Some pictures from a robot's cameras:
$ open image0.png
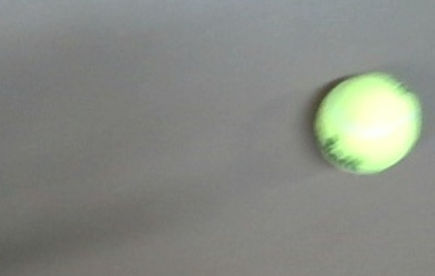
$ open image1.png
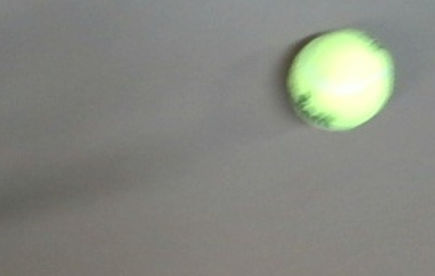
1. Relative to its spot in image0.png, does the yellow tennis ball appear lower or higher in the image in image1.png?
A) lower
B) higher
B) higher
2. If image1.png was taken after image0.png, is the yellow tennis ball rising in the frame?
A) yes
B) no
A) yes
